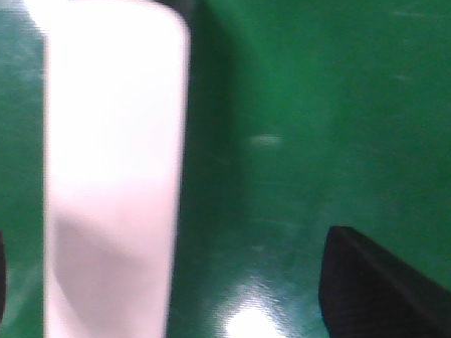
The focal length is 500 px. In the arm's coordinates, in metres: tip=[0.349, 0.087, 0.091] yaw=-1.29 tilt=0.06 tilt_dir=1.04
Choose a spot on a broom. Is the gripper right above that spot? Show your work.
Broom: pixel (115, 167)
Going straight down, the gripper lands at: (167, 215)
Error right in the image ≈ -0.015 m
Error up in the image ≈ 0.015 m
Image right, in the arm's axes = (cos(yaw), sin(yaw)) = (cos(-1.29), sin(-1.29)) = (0.277, -0.961)
Image up, in the arm's axes = (-sin(yaw), cos(yaw)) = (0.961, 0.277)
Move = error right · image right + error up · image up = -0.015 · (0.277, -0.961) + 0.015 · (0.961, 0.277) = (0.010, 0.019) m
Target = tip + move = (0.349, 0.087) + (0.010, 0.019) = (0.359, 0.106) m
Distance to move = √(0.010² + 0.019²) = 0.021 m
Lined up (within 0.02 m)? 0.021 ≥ 0.02, so no
